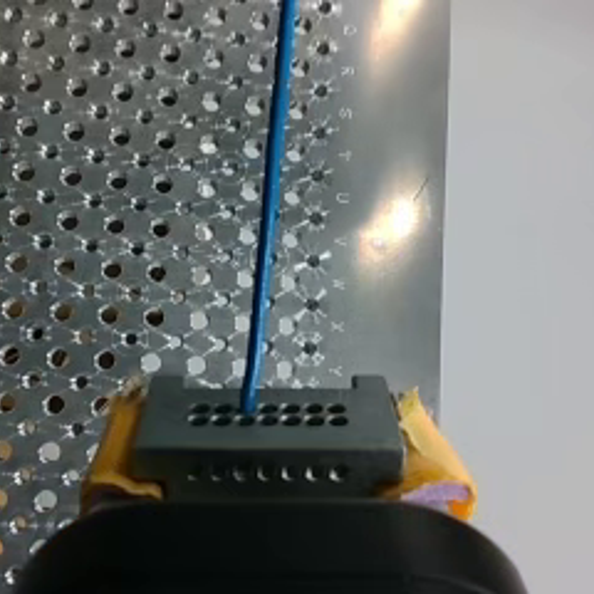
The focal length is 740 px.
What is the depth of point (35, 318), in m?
0.32
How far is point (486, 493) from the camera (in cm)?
35.3
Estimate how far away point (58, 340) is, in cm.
32.1
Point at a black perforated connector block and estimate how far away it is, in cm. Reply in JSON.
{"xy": [313, 449], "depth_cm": 10.7}
